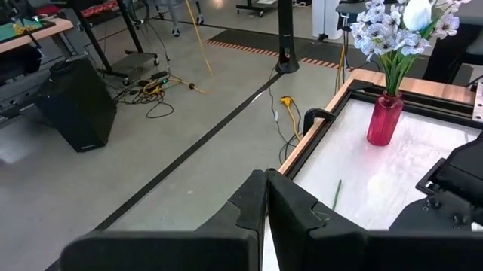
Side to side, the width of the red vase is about 5.3 cm.
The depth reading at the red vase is 50.6 cm.
